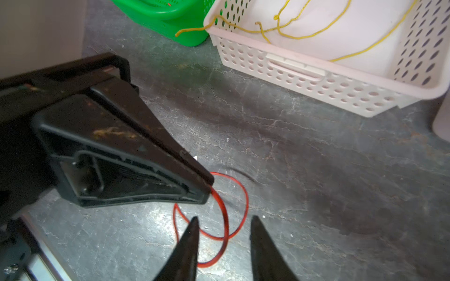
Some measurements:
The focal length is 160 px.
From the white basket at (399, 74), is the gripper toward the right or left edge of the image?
left

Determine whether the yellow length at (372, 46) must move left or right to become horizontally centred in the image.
left

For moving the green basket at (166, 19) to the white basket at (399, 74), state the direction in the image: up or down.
down

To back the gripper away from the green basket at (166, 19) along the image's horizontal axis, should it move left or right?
right

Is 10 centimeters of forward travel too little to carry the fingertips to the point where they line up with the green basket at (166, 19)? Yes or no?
yes

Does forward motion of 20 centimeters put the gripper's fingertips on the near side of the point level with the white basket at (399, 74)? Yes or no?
no

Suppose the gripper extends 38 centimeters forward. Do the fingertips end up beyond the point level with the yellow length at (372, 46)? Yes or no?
yes

